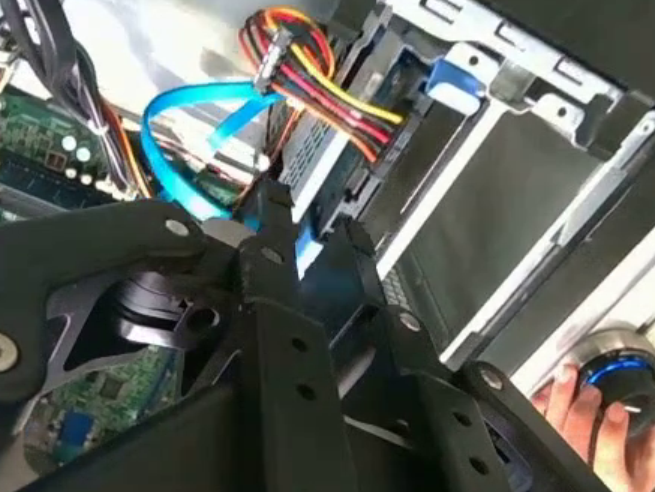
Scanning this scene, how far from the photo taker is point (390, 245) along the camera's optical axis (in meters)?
0.225

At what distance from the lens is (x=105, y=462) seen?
0.063 meters

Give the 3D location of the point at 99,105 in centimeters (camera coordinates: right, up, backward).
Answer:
(-10.4, 6.4, -26.4)

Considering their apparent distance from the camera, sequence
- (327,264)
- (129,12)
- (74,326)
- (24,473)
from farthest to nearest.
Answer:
(129,12)
(327,264)
(74,326)
(24,473)

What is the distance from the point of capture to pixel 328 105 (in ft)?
0.635

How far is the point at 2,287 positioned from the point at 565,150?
0.227m

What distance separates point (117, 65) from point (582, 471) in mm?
310

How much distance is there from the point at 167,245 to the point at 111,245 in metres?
0.011

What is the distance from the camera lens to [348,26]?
168 mm

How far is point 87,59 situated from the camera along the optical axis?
0.855ft

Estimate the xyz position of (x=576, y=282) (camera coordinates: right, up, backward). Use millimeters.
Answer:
(87, -13, -218)

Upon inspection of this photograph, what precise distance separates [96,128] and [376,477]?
235 mm

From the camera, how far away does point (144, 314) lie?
101mm

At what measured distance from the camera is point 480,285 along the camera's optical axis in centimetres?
27.8

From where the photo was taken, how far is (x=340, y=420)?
79 millimetres

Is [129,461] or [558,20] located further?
[558,20]

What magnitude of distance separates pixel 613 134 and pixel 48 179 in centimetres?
28.2

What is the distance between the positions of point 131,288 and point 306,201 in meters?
0.125

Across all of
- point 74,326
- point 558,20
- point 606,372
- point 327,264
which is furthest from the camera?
point 606,372

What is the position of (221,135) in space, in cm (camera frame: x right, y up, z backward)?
(-5.1, 5.3, -28.2)

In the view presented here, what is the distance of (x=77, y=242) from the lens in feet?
0.294

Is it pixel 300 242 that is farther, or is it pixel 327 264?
pixel 300 242
